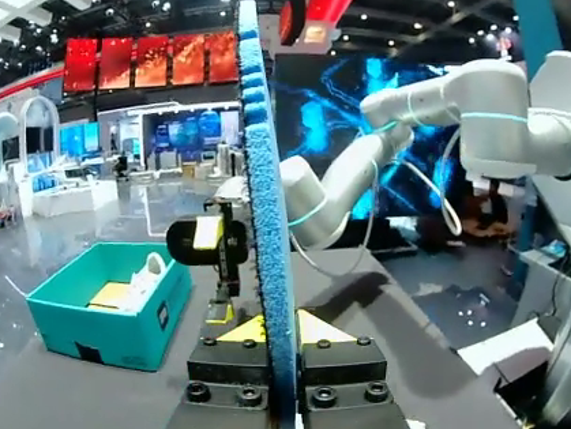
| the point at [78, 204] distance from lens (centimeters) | 438.8 |
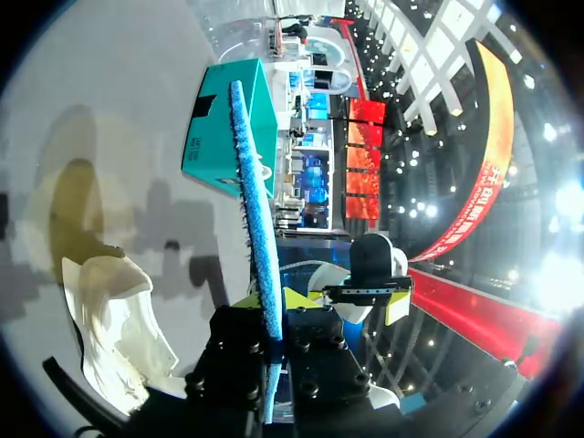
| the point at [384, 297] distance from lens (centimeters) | 23.1 |
